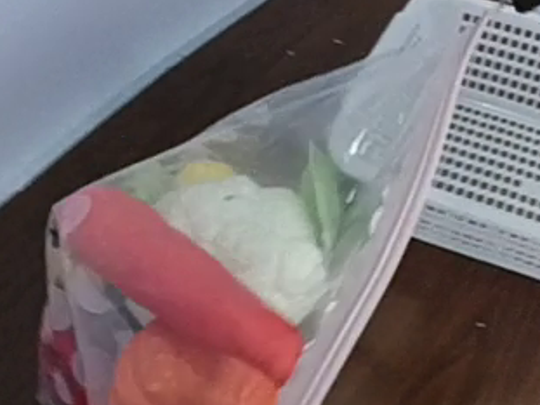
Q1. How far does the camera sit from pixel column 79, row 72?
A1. Roughly 58.9 cm from the viewpoint.

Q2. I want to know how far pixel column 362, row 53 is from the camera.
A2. Approximately 64.4 cm.

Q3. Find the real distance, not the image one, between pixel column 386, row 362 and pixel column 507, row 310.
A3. Around 10.8 cm, point to point.

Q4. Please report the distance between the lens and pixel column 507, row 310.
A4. Maybe 42.9 cm.

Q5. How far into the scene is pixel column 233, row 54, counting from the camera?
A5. 65.8 cm.

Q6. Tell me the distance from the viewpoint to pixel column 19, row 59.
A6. About 52.4 cm from the camera.

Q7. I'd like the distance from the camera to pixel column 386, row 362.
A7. It's roughly 41.5 cm from the lens.

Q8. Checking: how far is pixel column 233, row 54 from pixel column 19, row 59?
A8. It's about 24.4 cm.

